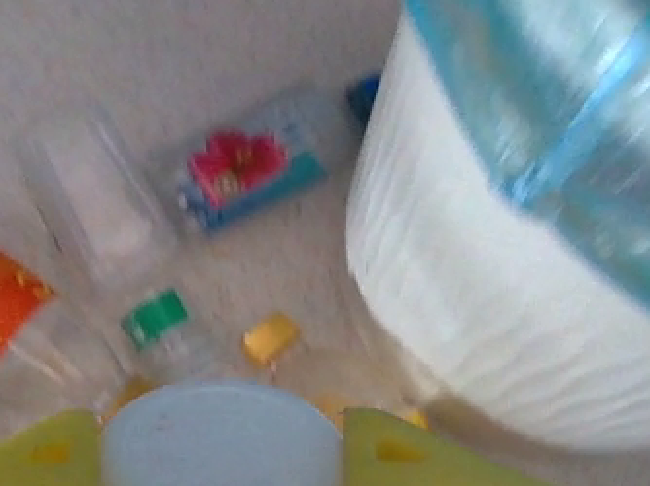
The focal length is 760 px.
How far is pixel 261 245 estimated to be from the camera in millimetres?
457

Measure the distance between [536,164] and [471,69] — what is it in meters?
0.031

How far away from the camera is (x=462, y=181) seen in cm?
25.0

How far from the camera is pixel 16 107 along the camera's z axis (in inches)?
18.23

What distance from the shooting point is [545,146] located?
19.5 centimetres

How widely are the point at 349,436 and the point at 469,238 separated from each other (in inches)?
7.46

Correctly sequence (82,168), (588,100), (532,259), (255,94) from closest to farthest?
(588,100), (532,259), (82,168), (255,94)

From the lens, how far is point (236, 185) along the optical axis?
1.344ft

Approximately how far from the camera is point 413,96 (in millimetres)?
269

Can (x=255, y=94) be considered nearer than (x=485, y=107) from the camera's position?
No

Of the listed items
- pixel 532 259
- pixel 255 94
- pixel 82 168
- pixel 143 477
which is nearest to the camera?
pixel 143 477

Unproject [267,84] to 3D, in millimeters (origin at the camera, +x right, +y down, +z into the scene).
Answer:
(-39, -106, 505)

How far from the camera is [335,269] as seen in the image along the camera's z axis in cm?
45.9

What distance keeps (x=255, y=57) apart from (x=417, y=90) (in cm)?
27.4

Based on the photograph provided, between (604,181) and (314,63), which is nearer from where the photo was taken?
(604,181)

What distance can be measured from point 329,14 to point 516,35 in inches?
14.46

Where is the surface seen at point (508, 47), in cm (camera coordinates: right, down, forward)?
(4.6, -4.9, 19.6)

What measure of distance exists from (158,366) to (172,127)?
16.7cm

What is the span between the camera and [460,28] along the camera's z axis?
0.690 ft

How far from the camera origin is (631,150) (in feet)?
0.593

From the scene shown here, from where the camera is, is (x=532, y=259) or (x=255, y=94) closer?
(x=532, y=259)

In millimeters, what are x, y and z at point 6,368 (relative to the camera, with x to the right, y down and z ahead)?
(-153, 61, 356)

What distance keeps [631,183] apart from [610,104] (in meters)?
0.020
